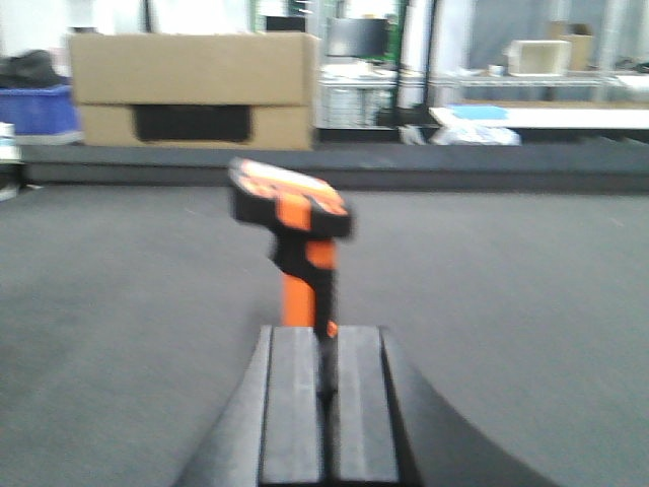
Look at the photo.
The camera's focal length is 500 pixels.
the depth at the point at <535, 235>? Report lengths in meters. The depth is 0.756 m.
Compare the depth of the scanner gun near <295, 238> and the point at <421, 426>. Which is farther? Farther: the scanner gun near <295, 238>
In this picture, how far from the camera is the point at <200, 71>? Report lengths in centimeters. The point at <200, 71> sits about 100.3 cm away.
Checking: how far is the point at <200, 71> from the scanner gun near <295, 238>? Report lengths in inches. Close to 28.3 in.
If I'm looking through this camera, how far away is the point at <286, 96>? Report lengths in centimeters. Roughly 101.8 cm.
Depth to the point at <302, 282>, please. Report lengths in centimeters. About 41.5 cm.
